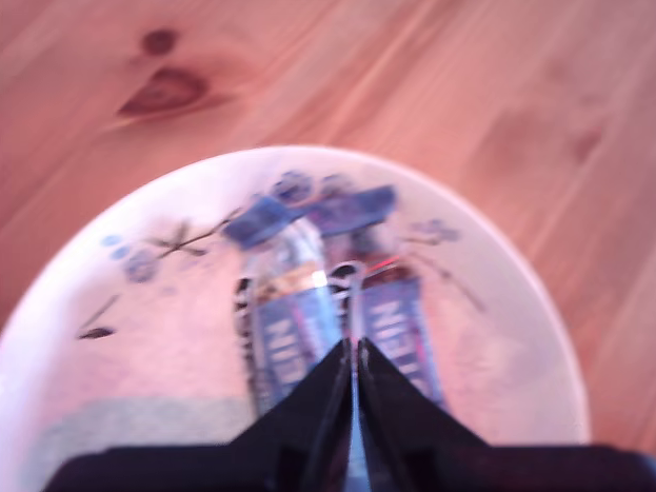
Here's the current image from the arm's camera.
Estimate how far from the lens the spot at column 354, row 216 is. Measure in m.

The spot at column 354, row 216 sits about 0.186 m away.

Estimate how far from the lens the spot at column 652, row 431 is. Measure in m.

The spot at column 652, row 431 sits about 0.194 m away.

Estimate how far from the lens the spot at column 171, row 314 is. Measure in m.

The spot at column 171, row 314 sits about 0.185 m away.

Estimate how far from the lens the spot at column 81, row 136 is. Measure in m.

The spot at column 81, row 136 sits about 0.213 m away.

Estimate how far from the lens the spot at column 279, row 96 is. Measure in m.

The spot at column 279, row 96 sits about 0.223 m away.

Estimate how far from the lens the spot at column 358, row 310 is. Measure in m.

The spot at column 358, row 310 sits about 0.170 m away.

